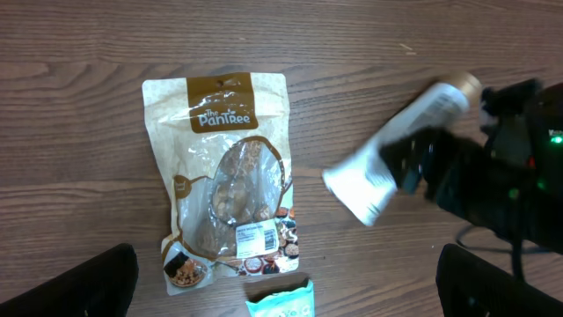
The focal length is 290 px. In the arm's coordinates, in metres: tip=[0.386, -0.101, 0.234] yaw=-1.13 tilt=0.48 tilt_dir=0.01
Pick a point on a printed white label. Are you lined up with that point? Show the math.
Printed white label: pixel (257, 234)
Going straight down, the gripper lands at: (238, 185)
Error right in the picture ≈ 0.020 m
Error up in the picture ≈ -0.055 m
Picture right, in the arm's axes = (cos(yaw), sin(yaw)) = (cos(-1.13), sin(-1.13)) = (0.427, -0.904)
Picture up, in the arm's axes = (-sin(yaw), cos(yaw)) = (0.904, 0.427)
Move = error right * picture right + error up * picture up = 0.020 * (0.427, -0.904) + (-0.055) * (0.904, 0.427) = (-0.041, -0.042) m
Target = tip + move = (0.386, -0.101) + (-0.041, -0.042) = (0.345, -0.143) m
Distance to move = sqrt((-0.041)^2 + (-0.042)^2) = 0.059 m
Lined up (within 0.02 m)? 0.059 >= 0.02, so no
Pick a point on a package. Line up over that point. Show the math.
Package: pixel (217, 117)
Going straight down, the gripper lands at: (238, 185)
Error right in the picture ≈ -0.023 m
Error up in the picture ≈ 0.072 m
Picture right, in the arm's axes = (cos(yaw), sin(yaw)) = (cos(-1.13), sin(-1.13)) = (0.427, -0.904)
Picture up, in the arm's axes = (-sin(yaw), cos(yaw)) = (0.904, 0.427)
Move = error right * picture right + error up * picture up = -0.023 * (0.427, -0.904) + 0.072 * (0.904, 0.427) = (0.055, 0.052) m
Target = tip + move = (0.386, -0.101) + (0.055, 0.052) = (0.441, -0.049) m
Distance to move = sqrt(0.055^2 + 0.052^2) = 0.076 m
Lined up before the move (within 0.02 m)? 0.076 >= 0.02, so no
